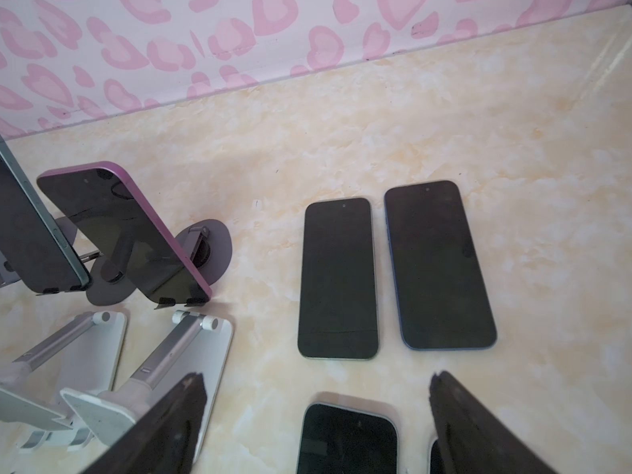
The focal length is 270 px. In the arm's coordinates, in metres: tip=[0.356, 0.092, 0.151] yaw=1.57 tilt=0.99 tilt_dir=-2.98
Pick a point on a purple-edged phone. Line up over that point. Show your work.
Purple-edged phone: at (94, 191)
Where the gripper would land: (355, 390)
Offset right in the picture ≈ -0.156 m
Offset up in the picture ≈ 0.115 m
Picture right, in the arm's axes = (cos(yaw), sin(yaw)) = (cos(1.57), sin(1.57)) = (0.001, 1.000)
Picture up, in the arm's axes = (-sin(yaw), cos(yaw)) = (-1.000, 0.001)
Move = offset right × picture right + offset up × picture up = -0.156 × (0.001, 1.000) + 0.115 × (-1.000, 0.001) = (-0.115, -0.156) m
Target = tip + move = (0.356, 0.092) + (-0.115, -0.156) = (0.241, -0.064) m
Distance to move = √((-0.115)² + (-0.156)²) = 0.194 m
Lined up before the move (within 0.02 m)? 0.194 ≥ 0.02, so no
